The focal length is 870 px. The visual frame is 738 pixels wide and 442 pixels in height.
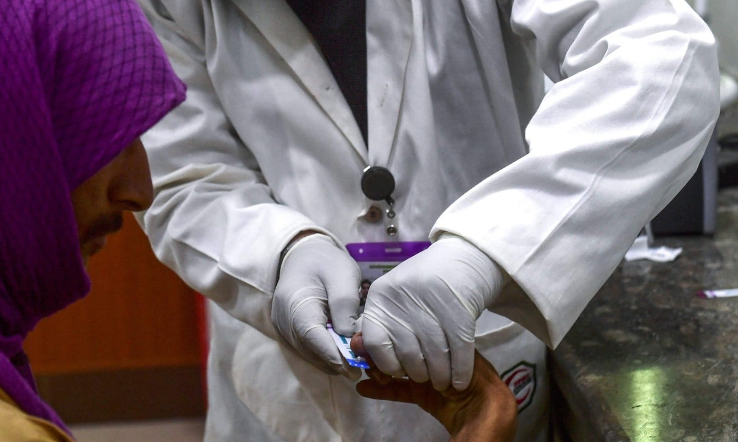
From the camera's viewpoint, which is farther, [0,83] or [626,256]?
[626,256]

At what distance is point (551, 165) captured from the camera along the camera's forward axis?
96 cm

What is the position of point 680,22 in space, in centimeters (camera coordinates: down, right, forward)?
(-23, 36, 102)

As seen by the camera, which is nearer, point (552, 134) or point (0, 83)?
point (0, 83)

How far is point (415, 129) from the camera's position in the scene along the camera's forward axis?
3.84 feet

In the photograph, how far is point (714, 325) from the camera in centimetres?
123

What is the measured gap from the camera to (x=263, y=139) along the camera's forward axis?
1.24 meters

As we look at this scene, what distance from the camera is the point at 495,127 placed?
1208 mm

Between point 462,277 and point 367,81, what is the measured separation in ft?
1.22

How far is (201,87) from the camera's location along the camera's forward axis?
4.22 feet

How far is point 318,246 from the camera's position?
3.68 ft

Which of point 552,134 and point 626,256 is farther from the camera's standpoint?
point 626,256

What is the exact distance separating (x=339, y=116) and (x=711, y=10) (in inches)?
81.6

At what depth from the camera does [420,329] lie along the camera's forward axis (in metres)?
0.94

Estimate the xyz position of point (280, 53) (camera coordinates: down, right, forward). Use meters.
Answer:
(-0.23, -0.12, 1.19)

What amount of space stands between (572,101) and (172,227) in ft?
1.94

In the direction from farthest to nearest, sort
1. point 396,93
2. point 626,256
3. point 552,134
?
1. point 626,256
2. point 396,93
3. point 552,134

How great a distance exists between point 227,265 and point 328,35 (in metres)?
0.35

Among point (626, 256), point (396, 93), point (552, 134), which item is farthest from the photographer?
point (626, 256)

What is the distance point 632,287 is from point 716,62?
45cm

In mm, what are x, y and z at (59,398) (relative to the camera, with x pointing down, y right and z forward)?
(603, -1051, 2906)

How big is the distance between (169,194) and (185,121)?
0.11 metres

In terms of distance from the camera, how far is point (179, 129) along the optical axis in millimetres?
1274
